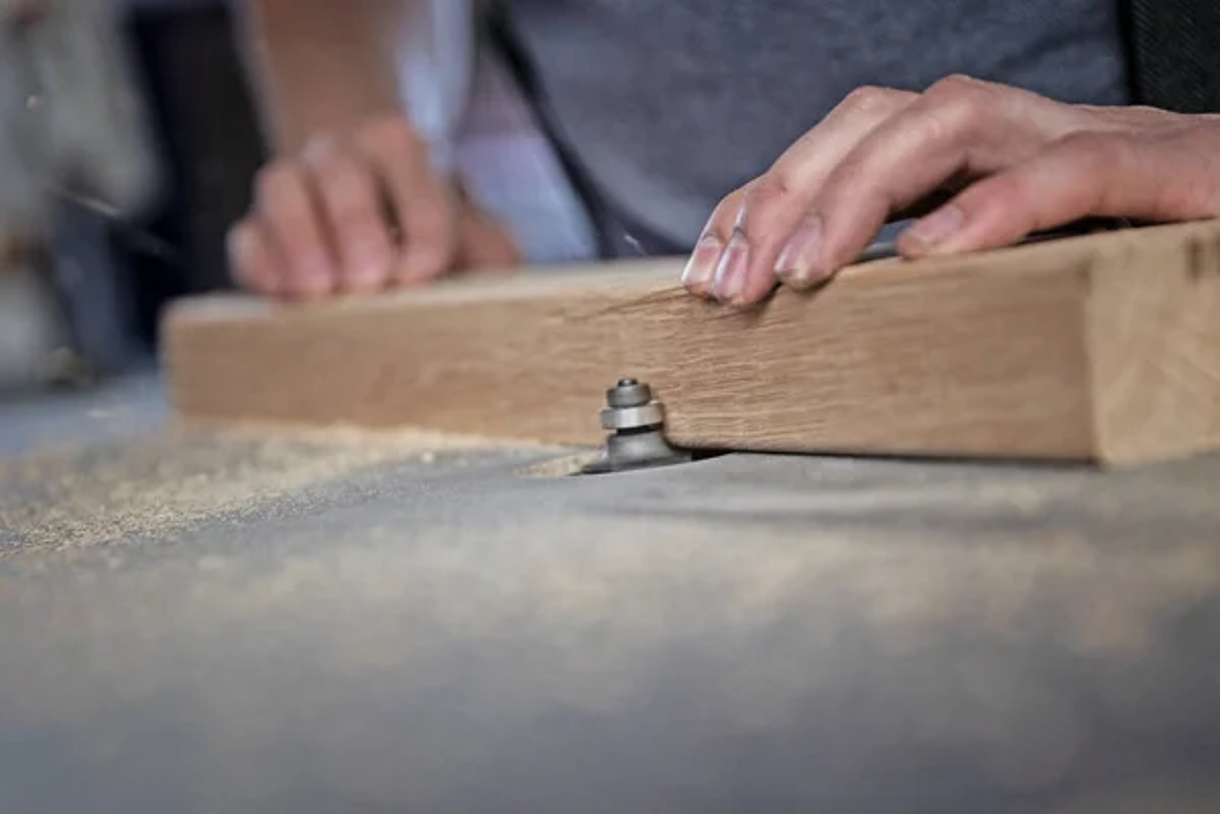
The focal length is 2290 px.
Query: How far off is the metal bearing on router bit at x=633, y=430 from whoever took this picture?
(A) 101.4 cm
(B) 61.4 cm
(C) 22.5 cm
(D) 37.1 cm
Result: (B) 61.4 cm
Query: How far off is point x=649, y=617 from whoever took this picture?
(A) 45.8 cm
(B) 22.7 cm
(C) 11.3 cm
(D) 5.6 cm
Result: (A) 45.8 cm
Query: How far off is point x=974, y=340 from whoever took this picture?
(A) 52.2 cm
(B) 25.2 cm
Result: (A) 52.2 cm
Query: How far off is point x=1092, y=184 from whoever took this picture?
(A) 16.4 cm
(B) 29.8 cm
(C) 98.5 cm
(D) 54.2 cm
Result: (D) 54.2 cm
Query: How far off is point x=1121, y=383 from whoever took this picture?
(A) 31.4 cm
(B) 50.2 cm
Result: (B) 50.2 cm
Query: How distant is the metal bearing on router bit at x=633, y=430 from point x=1092, y=184?
(A) 14.3 cm
(B) 6.5 cm
Result: (A) 14.3 cm
Query: Based on this photo, what's the distance between point x=974, y=340 and point x=1121, y=383?
(A) 2.1 cm
(B) 3.6 cm
Result: (B) 3.6 cm
